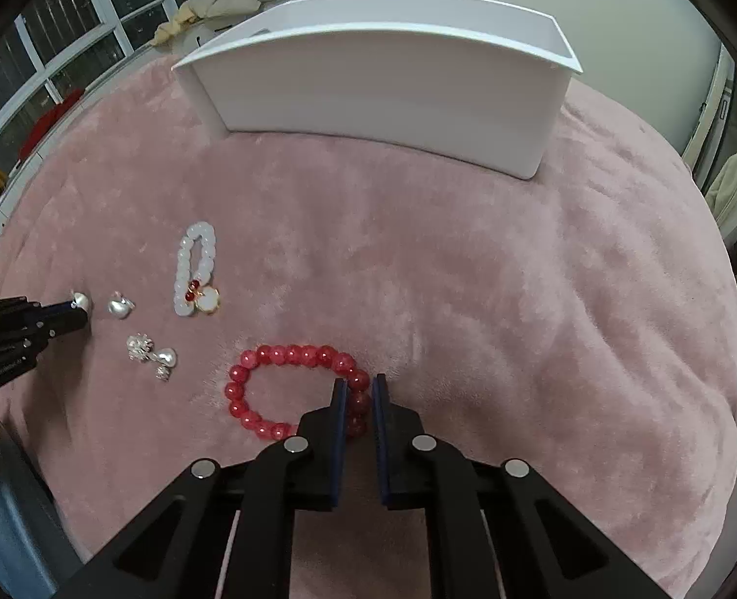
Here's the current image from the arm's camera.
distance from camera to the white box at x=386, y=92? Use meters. In camera coordinates, the white box at x=386, y=92 has a depth of 0.155 meters.
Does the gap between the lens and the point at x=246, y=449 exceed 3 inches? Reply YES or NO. YES
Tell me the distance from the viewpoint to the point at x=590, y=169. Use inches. Looking through the camera, the point at x=590, y=169 is about 7.0 inches away.
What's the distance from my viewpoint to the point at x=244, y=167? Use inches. From the lens, the point at x=244, y=167 is about 8.2 inches away.
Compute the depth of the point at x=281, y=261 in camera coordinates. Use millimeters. Along the camera's viewing axis, the point at x=281, y=261 is 166 millimeters out.
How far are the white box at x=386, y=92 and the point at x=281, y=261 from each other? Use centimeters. The 3D distance between the white box at x=386, y=92 and the point at x=281, y=261 comes to 12.4 centimeters.
